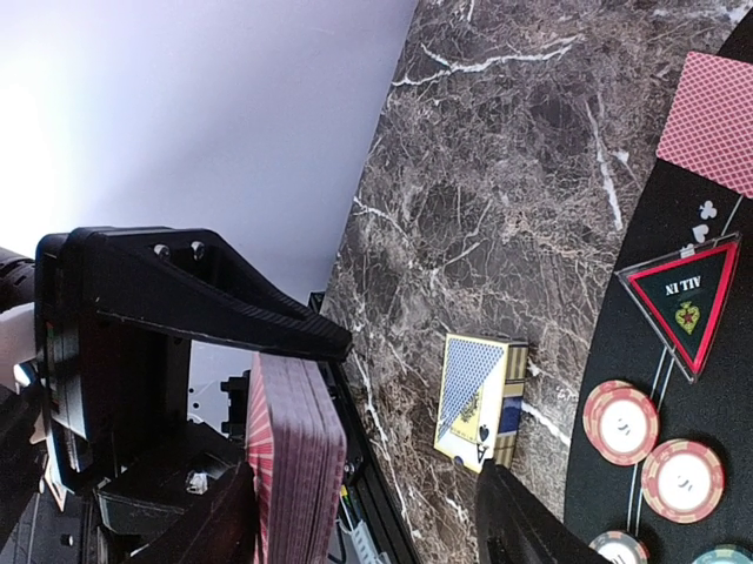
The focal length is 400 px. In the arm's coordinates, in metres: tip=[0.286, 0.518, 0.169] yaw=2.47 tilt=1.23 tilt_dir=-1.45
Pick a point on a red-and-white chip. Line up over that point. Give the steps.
Red-and-white chip: at (620, 417)
Spot straight below the gripper: (367, 487)
Offset right in the picture: about -0.010 m, ignoring height (the point only appears right of the landing spot because of the viewpoint)
Offset up in the picture: about 0.003 m
Picture right, in the arm's axes = (cos(yaw), sin(yaw)) = (cos(2.47), sin(2.47)) = (-0.783, 0.622)
Picture up, in the arm's axes = (-sin(yaw), cos(yaw)) = (-0.622, -0.783)
Move = offset right * picture right + offset up * picture up = -0.010 * (-0.783, 0.622) + 0.003 * (-0.622, -0.783) = (0.006, -0.009) m
New position = tip + move = (0.286, 0.518) + (0.006, -0.009) = (0.292, 0.509) m
Length of the move = sqrt(0.006^2 + (-0.009)^2) = 0.011 m
Lined up before moving (within 0.02 m)? 0.011 < 0.02, so yes
